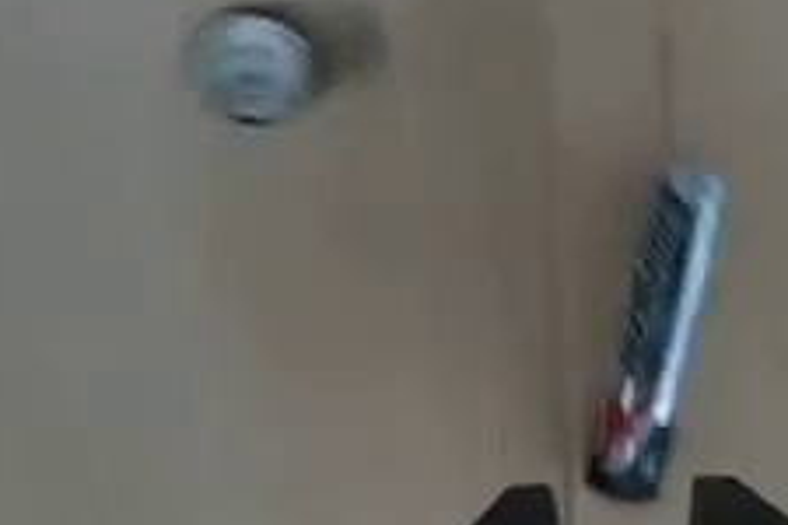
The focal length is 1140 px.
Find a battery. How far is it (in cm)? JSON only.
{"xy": [677, 257], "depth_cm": 14.0}
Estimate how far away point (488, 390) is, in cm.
14.8
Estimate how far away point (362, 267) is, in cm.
14.4
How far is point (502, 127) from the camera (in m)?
0.139
